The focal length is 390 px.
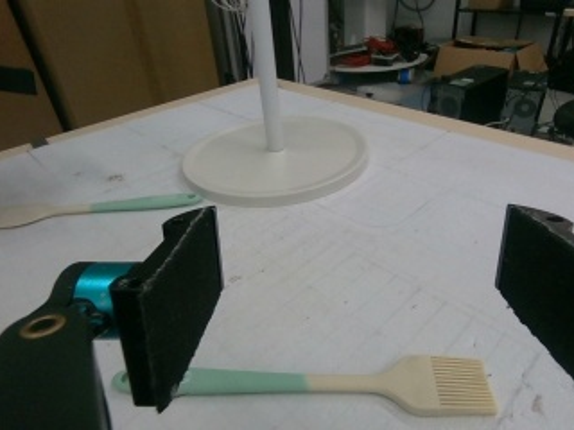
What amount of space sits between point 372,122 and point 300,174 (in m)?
0.185

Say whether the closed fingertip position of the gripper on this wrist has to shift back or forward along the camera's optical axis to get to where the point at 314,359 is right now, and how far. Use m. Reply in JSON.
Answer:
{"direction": "forward", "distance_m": 0.113}

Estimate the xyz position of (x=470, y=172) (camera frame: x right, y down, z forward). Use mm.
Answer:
(188, -43, 382)

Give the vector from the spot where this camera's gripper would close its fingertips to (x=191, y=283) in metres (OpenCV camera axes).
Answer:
(-0.039, 0.007, -0.026)

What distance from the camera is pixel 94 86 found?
1681 mm

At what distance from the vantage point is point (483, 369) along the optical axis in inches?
7.92

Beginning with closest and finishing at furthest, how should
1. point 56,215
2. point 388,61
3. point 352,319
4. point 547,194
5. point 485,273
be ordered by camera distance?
point 352,319, point 485,273, point 547,194, point 56,215, point 388,61

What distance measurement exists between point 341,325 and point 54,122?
181.1 cm

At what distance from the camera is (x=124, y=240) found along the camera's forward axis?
0.343 metres

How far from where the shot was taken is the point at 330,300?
261mm

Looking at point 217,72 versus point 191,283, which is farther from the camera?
point 217,72

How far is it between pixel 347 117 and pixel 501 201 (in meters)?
0.268

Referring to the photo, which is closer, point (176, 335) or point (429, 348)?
point (176, 335)

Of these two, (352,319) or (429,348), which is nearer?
(429,348)

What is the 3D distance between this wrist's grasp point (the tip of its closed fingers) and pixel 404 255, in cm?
19.4

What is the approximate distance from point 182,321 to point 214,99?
63.7 cm

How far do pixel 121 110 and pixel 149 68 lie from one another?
0.748 feet

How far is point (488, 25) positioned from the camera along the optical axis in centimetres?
292.2

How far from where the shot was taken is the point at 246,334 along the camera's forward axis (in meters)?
0.245

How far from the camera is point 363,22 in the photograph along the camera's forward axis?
294.6cm

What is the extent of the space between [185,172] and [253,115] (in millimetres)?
206

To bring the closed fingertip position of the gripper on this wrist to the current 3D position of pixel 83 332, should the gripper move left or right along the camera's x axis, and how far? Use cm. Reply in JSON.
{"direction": "left", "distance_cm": 4.9}

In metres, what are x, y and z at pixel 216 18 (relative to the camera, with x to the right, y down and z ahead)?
(-0.362, -1.016, 2.039)

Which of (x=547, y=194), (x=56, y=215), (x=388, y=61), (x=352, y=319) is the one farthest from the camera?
(x=388, y=61)

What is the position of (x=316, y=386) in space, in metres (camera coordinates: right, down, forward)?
(0.016, 0.091, 0.207)

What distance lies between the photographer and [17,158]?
1.704 feet

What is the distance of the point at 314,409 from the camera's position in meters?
0.200
